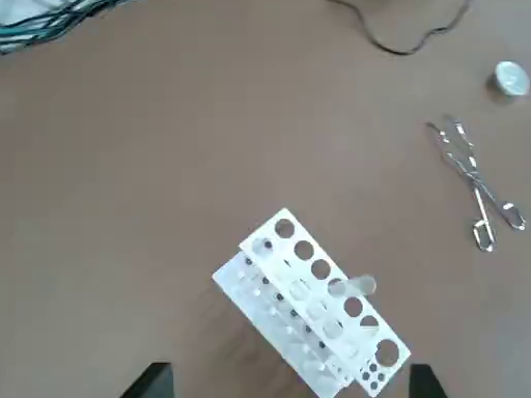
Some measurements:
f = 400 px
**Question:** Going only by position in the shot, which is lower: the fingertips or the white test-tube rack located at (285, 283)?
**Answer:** The fingertips.

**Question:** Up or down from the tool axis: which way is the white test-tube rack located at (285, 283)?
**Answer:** down

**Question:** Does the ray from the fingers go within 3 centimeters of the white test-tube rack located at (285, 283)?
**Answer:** No.

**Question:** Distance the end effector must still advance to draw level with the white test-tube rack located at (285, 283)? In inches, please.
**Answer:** 10.7

